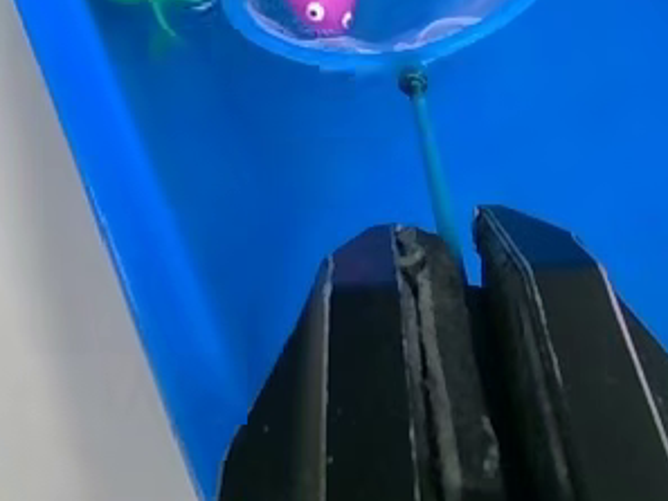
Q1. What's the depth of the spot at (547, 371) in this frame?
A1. approximately 2.5 inches

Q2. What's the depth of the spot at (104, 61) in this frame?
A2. approximately 5.4 inches

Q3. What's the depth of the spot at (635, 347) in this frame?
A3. approximately 2.6 inches

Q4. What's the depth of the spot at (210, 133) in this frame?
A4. approximately 7.3 inches

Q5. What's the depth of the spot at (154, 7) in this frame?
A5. approximately 7.5 inches

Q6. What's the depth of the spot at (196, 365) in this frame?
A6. approximately 4.6 inches

